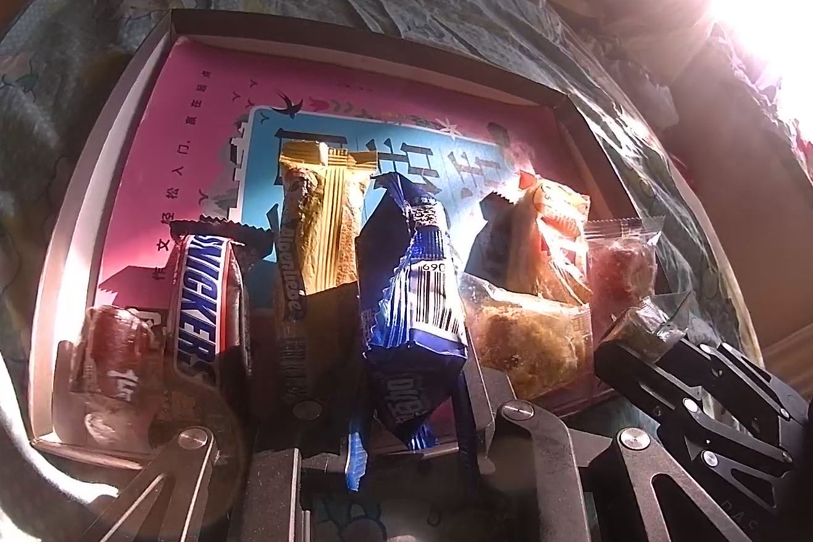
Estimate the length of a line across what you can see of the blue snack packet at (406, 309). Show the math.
True size ≈ 2.4 cm
Opposite edges: (361, 313), (461, 305)
Size in pixels = √((461 − 361)² + (313 − 305)²) = 100 px
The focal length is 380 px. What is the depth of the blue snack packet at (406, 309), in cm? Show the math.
Depth = focal length × true size ÷ size in pixels = 380 × 2.4 ÷ 100 = 9.1 cm
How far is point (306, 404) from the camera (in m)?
0.08
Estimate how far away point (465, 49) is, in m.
0.34
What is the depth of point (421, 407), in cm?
9.3
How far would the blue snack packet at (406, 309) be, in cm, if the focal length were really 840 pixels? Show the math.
Depth = focal length × true size ÷ size in pixels = 840 × 2.4 ÷ 100 = 20.2 cm
